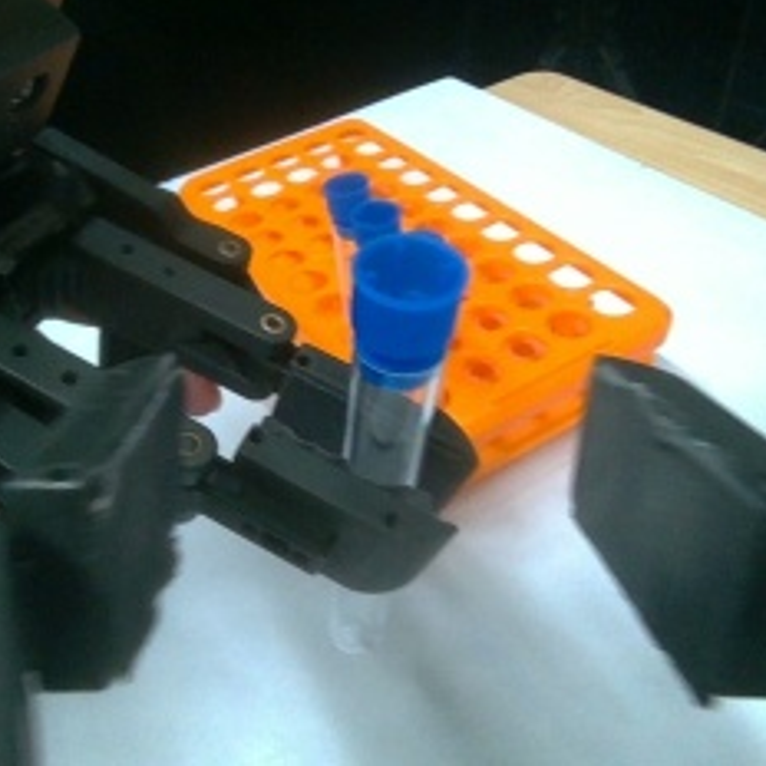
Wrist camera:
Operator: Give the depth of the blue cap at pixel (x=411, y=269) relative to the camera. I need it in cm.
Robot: Roughly 10.3cm
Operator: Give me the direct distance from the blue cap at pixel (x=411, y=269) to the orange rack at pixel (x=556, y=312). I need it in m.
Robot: Roughly 0.199m
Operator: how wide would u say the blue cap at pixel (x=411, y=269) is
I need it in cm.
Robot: Roughly 1.4cm
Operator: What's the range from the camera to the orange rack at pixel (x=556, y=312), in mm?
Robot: Roughly 283mm
